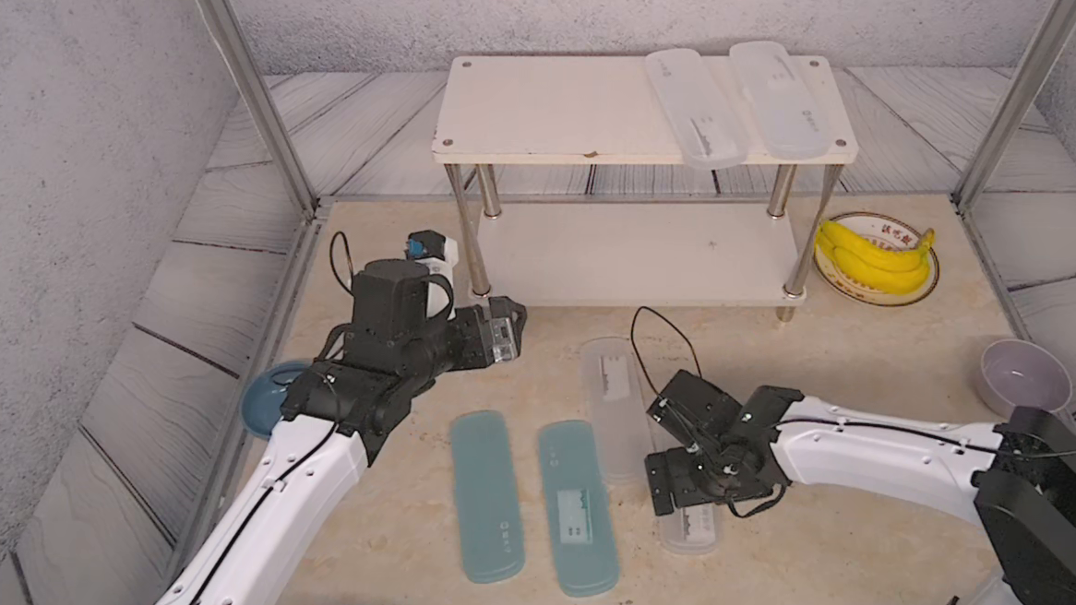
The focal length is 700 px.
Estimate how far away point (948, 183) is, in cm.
125.8
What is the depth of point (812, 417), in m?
0.600
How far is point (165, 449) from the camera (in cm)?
87.0
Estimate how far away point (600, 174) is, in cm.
124.3
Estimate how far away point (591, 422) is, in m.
0.954
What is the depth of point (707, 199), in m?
1.261
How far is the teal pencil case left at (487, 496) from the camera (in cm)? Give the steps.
Physical size: about 22.3 cm
Endpoints: (477, 410), (497, 581)
Size in the image = sqrt((497 - 477)^2 + (581 - 410)^2) = 172 px
Depth = focal length * physical size / size in the image = 700 * 22.3 / 172 = 90.8 cm
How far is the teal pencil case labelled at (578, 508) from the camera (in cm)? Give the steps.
Physical size: about 22.8 cm
Endpoints: (566, 418), (590, 599)
Size in the image = sqrt((590 - 566)^2 + (599 - 418)^2) = 183 px
Depth = focal length * physical size / size in the image = 700 * 22.8 / 183 = 87.2 cm
